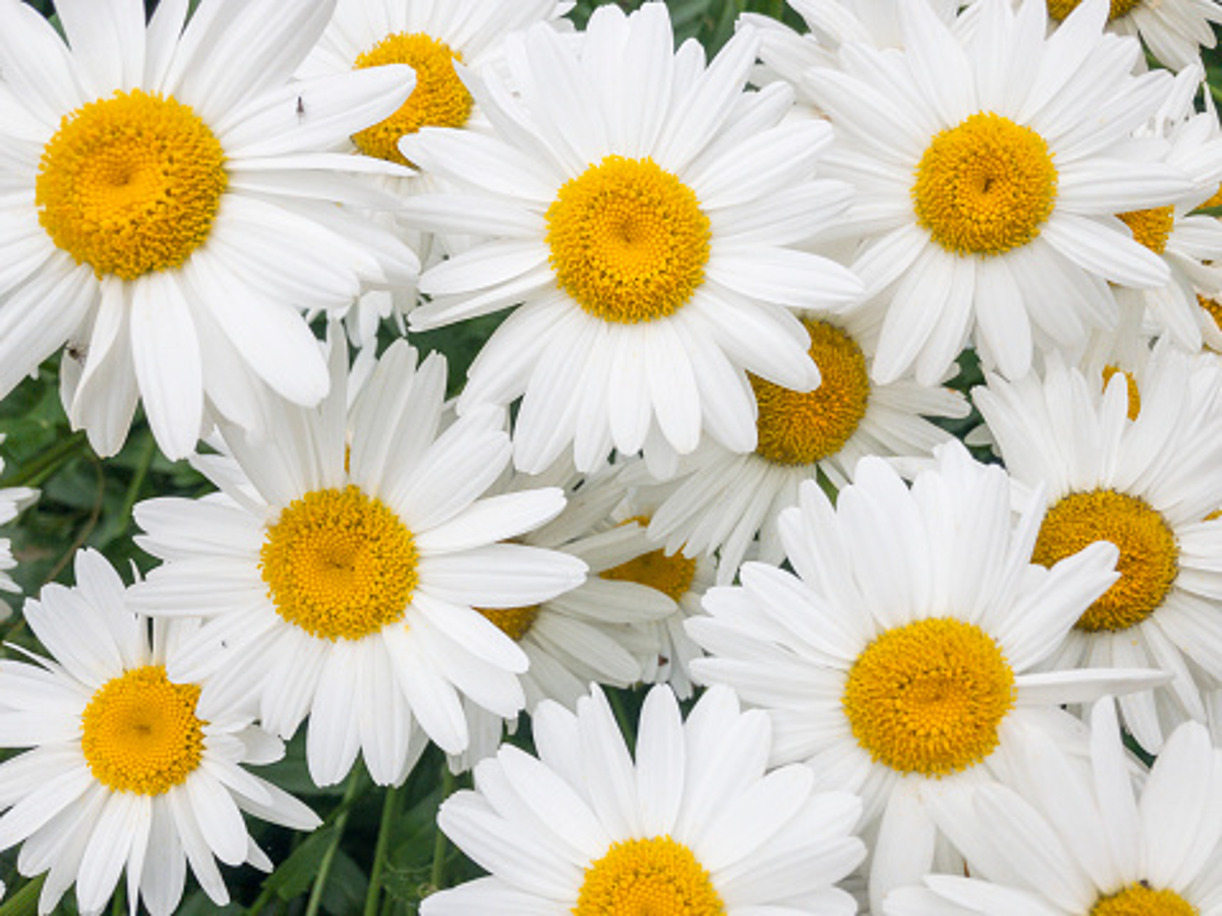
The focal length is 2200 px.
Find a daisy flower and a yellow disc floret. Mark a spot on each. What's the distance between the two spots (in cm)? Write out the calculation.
Daisy flower: at (358, 570), depth: about 33.0 cm
Yellow disc floret: at (131, 184), depth: about 30.1 cm
Gap across the image: about 6.1 cm
Depth gap = 33.0 - 30.1 = 2.9 cm
Straight-line distance = sqrt(gap across the image^2 + depth gap^2) = sqrt(6.1^2 + 2.9^2) = 6.8 cm
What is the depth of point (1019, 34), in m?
0.338
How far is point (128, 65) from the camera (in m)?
0.306
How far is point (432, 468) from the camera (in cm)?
32.8
